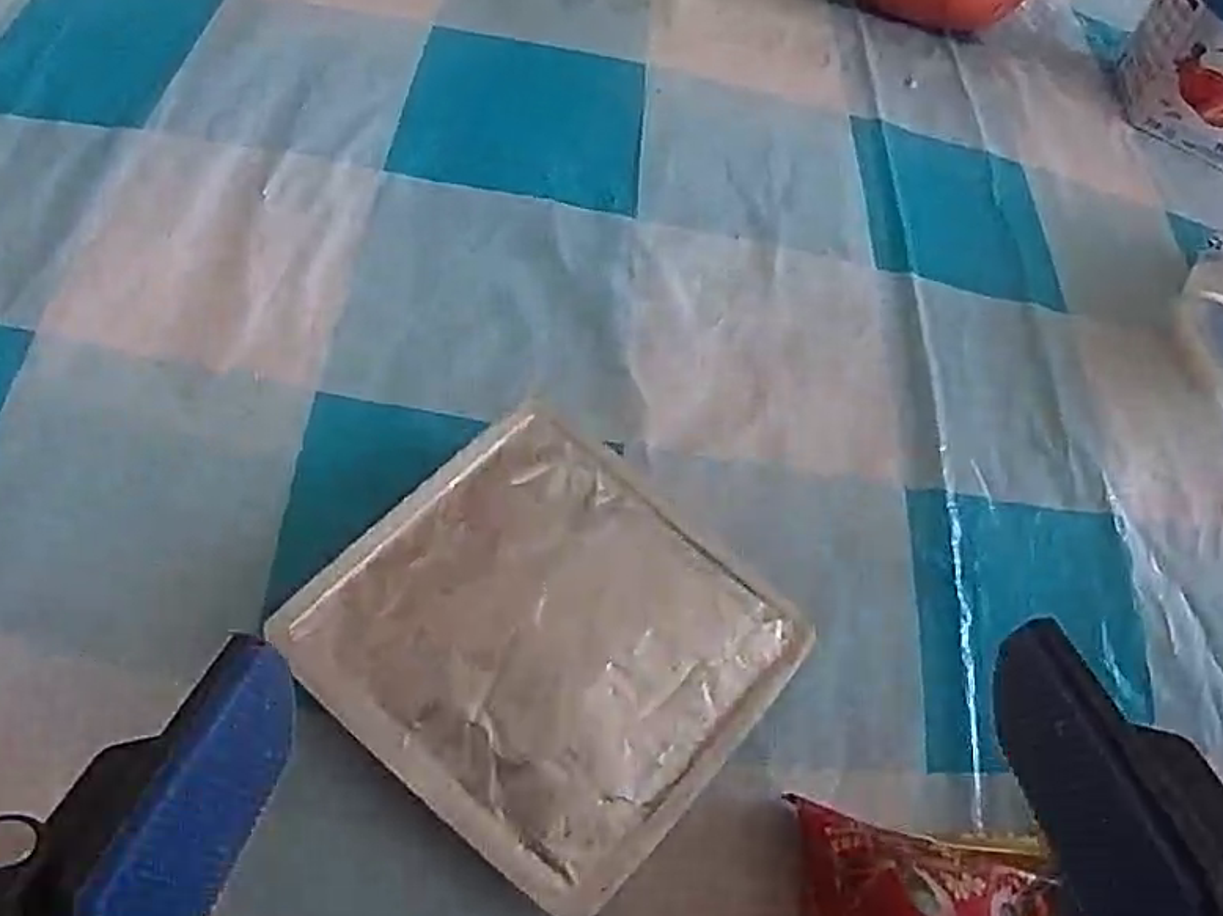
Operator: How far is the flat foil-topped tray at pixel (544, 659) from where the picture was taken, in mm? Answer in JSON.
Robot: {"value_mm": 137}
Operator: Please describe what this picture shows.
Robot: The picture shows a square, pale object with a crinkled, shiny surface resting between two gripper fingers on a checked plastic-like cover, with a red packet at the bottom and parts of other items visible along the top and right edges.
Operator: Do you know how wide the flat foil-topped tray at pixel (544, 659) is, in mm? Answer in JSON.
Robot: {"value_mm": 63}
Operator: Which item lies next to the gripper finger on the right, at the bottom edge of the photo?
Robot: A shiny, mostly red packet lies next to the right gripper finger.
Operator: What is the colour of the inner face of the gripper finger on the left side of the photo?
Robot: The inner face of the left gripper finger is blue.
